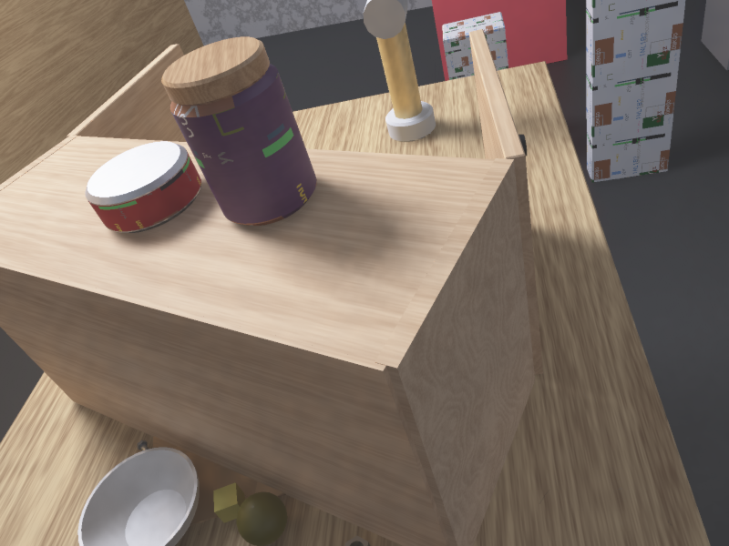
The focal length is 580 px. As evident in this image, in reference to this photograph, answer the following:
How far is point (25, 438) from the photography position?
0.67 metres

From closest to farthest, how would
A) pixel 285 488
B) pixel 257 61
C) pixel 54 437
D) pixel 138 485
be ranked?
pixel 257 61 → pixel 285 488 → pixel 138 485 → pixel 54 437

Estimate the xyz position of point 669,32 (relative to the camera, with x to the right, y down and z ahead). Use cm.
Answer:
(87.8, -69.4, 166.9)

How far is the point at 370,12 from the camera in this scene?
2.687 feet

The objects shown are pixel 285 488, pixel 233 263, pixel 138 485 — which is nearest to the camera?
pixel 233 263

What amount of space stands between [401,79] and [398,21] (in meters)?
0.09

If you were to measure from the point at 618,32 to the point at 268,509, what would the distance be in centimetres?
170.5

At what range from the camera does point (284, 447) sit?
17.37 inches

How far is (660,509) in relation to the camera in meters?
0.44

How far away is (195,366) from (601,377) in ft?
1.20

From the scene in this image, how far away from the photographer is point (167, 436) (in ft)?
1.95

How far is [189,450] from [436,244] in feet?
1.26

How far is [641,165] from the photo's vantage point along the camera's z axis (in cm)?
196.5

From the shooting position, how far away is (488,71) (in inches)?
19.87

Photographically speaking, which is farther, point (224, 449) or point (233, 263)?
point (224, 449)

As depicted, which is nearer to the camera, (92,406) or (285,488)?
(285,488)

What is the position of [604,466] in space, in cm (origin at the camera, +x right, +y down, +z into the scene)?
(19.8, 16.0, 47.8)

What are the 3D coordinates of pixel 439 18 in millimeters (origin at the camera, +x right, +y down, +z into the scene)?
(348, -1178, 2679)

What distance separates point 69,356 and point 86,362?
1.00 inches

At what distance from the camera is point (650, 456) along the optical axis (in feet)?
1.56

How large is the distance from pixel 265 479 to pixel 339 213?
0.894 ft

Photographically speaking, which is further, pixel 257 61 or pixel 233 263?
pixel 233 263

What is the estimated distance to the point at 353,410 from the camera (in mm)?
338
